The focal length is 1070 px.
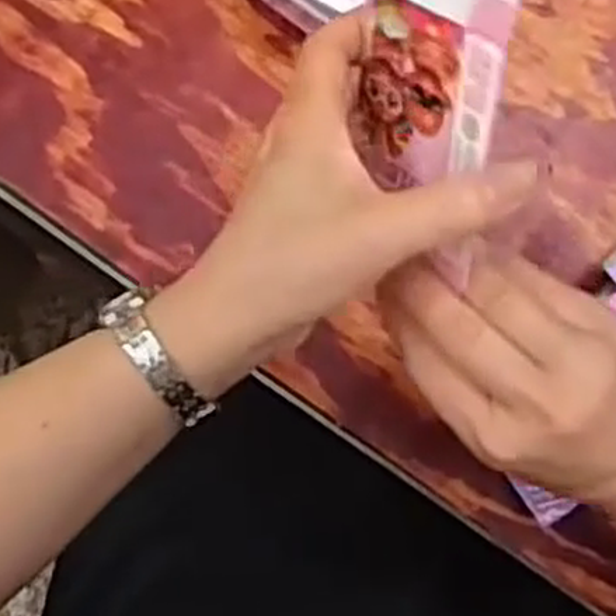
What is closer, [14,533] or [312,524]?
[14,533]

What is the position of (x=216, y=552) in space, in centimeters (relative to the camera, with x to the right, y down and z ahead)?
(-4.8, 13.0, 57.7)

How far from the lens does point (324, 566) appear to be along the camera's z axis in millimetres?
569

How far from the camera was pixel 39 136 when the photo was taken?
52.8 centimetres

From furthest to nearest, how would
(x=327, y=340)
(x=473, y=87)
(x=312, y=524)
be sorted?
(x=312, y=524)
(x=327, y=340)
(x=473, y=87)

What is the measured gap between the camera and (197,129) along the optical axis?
0.528 metres

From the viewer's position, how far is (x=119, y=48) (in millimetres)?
531

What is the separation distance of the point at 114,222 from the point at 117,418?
0.511ft

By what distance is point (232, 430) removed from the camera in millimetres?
592

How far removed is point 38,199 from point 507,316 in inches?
9.88

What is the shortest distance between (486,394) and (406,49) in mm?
132

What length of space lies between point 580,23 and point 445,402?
241 mm

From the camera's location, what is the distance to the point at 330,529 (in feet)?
1.877

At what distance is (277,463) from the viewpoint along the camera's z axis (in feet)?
1.915

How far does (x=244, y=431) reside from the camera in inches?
23.24

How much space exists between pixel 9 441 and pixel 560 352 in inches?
7.85

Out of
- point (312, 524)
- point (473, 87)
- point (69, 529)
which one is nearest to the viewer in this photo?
point (473, 87)

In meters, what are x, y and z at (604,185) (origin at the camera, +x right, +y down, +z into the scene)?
(0.146, -0.060, 0.526)

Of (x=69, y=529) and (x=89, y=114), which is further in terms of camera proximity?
(x=89, y=114)

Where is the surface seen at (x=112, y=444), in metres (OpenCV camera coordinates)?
(-0.071, 0.049, 0.395)

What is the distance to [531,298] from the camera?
0.394 metres

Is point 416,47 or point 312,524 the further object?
point 312,524

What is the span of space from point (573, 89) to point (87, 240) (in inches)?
9.93
